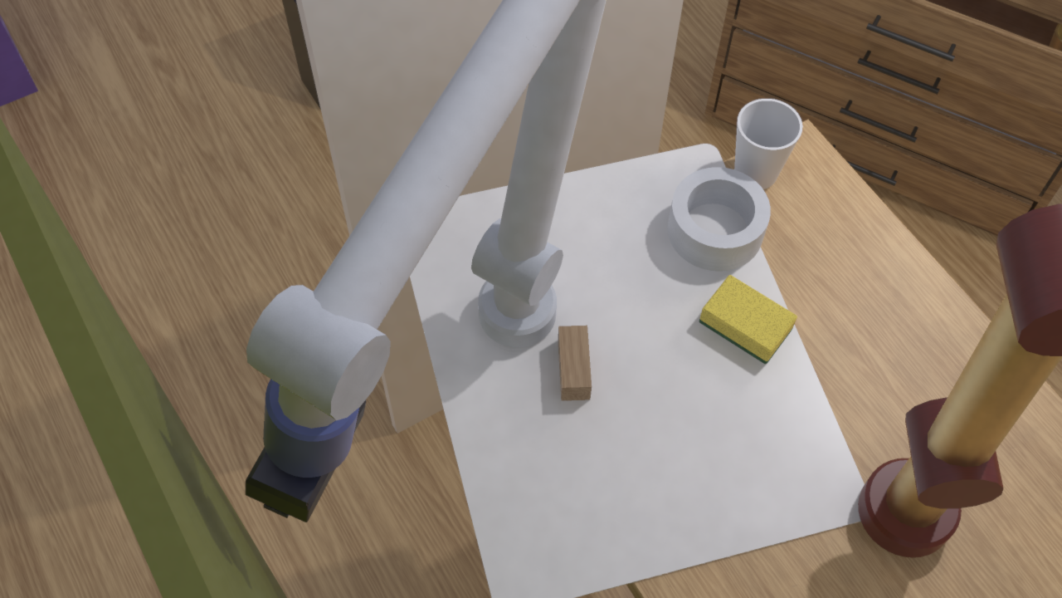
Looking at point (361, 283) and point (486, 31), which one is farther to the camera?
point (486, 31)

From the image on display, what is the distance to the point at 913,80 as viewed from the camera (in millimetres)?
2163

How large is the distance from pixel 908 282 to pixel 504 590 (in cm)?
57.4

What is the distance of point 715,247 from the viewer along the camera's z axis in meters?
1.29

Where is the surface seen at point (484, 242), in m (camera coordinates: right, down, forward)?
(-0.047, -0.056, 1.182)

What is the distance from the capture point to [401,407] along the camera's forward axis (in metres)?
2.12

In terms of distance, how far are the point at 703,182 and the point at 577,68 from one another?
0.36 m

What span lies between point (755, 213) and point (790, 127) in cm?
11.8

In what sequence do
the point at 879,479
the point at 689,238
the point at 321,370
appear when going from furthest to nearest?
the point at 689,238 > the point at 879,479 > the point at 321,370

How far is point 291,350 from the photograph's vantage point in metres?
0.76

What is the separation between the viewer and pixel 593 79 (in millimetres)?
1640

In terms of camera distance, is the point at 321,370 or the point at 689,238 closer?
the point at 321,370

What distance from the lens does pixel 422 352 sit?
6.568ft

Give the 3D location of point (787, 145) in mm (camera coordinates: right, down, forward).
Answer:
(287, -171, 1309)

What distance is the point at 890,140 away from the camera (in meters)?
2.38

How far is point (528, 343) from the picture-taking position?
4.168 ft

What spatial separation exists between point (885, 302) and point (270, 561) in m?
1.24
